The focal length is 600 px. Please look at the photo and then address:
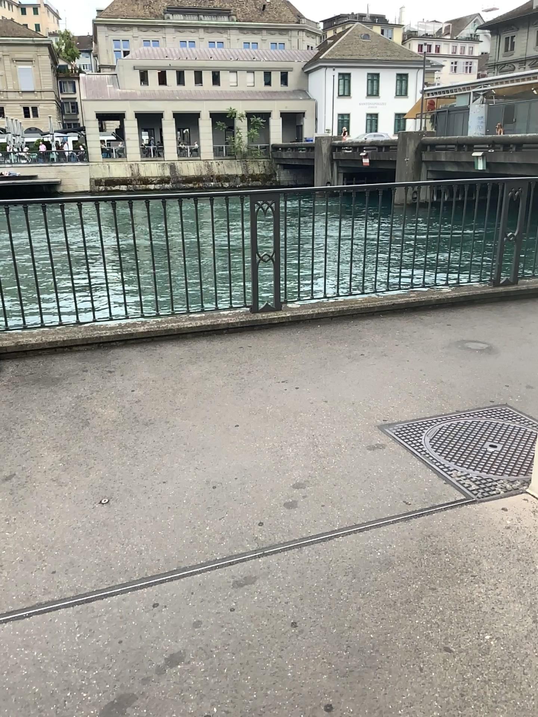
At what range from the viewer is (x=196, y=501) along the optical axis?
2.56m

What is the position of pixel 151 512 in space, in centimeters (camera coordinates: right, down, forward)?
(-49, 68, 249)

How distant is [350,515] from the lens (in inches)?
95.4

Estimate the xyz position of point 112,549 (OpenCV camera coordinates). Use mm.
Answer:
(-594, 757, 2275)

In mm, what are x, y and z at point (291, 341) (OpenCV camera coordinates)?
(180, -68, 4547)

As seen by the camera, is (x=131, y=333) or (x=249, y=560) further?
(x=131, y=333)

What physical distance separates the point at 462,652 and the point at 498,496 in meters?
0.91

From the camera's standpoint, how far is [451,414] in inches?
129

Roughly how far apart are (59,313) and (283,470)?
2.82 meters

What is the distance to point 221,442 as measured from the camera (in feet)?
10.1

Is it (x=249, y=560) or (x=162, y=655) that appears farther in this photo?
(x=249, y=560)

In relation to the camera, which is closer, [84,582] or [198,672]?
[198,672]

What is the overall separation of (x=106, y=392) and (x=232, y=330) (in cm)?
139

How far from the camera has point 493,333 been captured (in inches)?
185

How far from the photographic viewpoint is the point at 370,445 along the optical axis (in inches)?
118

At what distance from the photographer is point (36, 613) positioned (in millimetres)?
1981

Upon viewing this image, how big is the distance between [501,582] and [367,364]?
2149 millimetres

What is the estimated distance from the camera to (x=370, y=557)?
2172 millimetres

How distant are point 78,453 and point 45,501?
422mm

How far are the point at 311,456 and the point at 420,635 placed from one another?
1176 millimetres

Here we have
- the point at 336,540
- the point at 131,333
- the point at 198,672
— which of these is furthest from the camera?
the point at 131,333

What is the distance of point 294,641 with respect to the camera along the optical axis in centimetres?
181

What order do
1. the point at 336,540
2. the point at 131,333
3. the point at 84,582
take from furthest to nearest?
the point at 131,333 > the point at 336,540 > the point at 84,582
